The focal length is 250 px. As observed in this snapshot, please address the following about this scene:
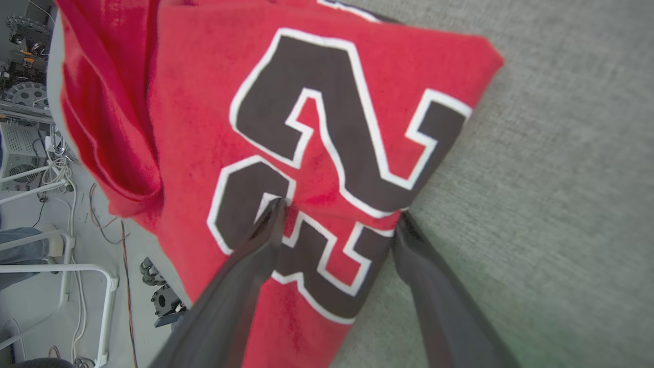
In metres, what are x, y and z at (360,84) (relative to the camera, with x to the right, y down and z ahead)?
(0.011, -0.032, 0.082)

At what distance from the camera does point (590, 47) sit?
55 millimetres

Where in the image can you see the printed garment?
[205,92]

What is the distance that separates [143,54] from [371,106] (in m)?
0.16

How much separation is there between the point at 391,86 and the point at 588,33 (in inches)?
1.89

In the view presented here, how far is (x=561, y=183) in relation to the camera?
6.3cm

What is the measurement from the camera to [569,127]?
6.1 cm

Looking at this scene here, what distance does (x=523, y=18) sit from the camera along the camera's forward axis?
0.205 feet

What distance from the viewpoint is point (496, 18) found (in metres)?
0.07

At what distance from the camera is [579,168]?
60mm

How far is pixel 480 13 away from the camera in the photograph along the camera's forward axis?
6.8cm

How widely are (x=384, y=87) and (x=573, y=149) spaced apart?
0.173ft

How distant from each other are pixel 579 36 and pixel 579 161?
0.099 ft

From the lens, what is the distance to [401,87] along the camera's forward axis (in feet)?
0.26

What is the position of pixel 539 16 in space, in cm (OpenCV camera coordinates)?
(5.4, -4.2, 6.0)
